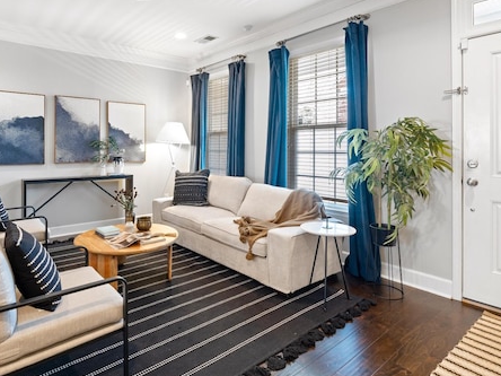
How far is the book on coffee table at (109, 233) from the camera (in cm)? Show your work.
Opposite edges: (95, 232), (119, 229)
Real span: about 22.5 cm
Span in the image = sqrt((119 - 95)^2 + (232 - 229)^2) = 24 px
Focal length: about 320 px
Distance from the camera = focal length * real span / span in the image = 320 * 22.5 / 24 = 300.0 cm
